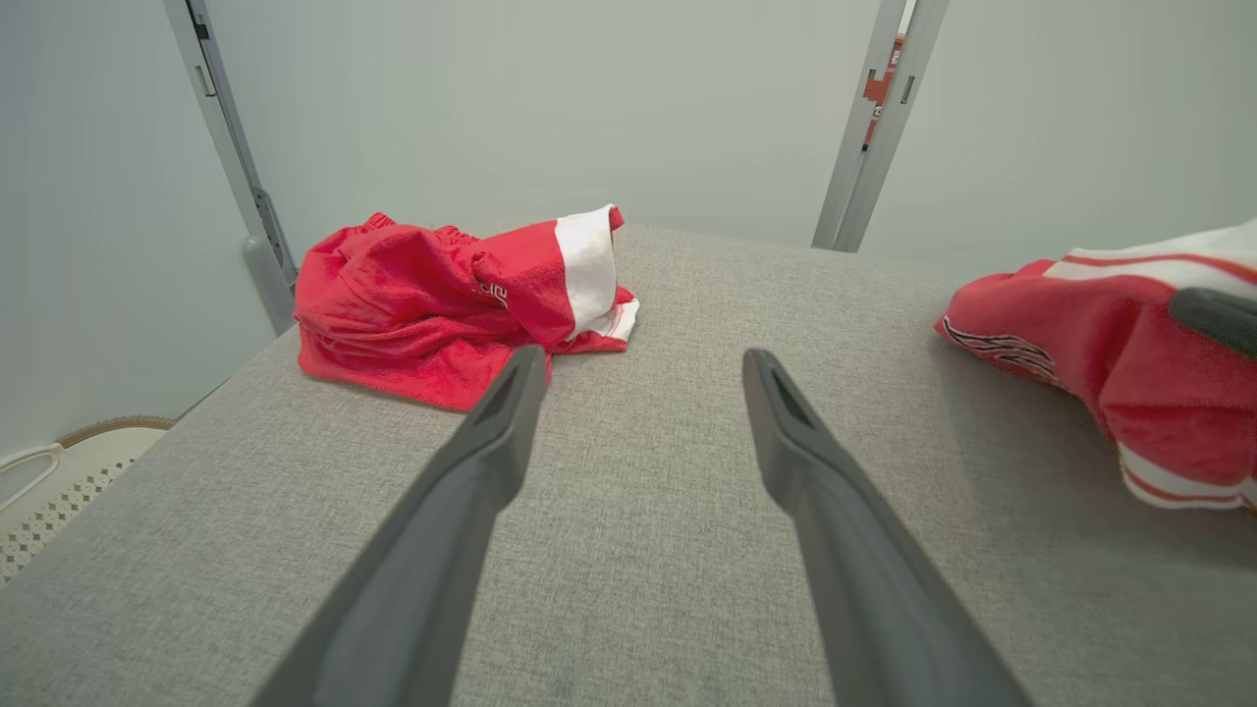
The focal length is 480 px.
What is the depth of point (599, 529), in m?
0.20
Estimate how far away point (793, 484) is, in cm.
7.9
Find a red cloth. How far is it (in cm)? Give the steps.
Position in the image: (425, 300)
Opposite edges: (296, 316), (637, 304)
Apparent span = √((637 − 296)² + (316 − 304)²) = 341 px
Physical span ≈ 19.2 cm
Distance from the camera = focal length × physical span / apparent span = 480 × 19.2 / 341 = 27.0 cm
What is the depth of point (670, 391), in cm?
26.7
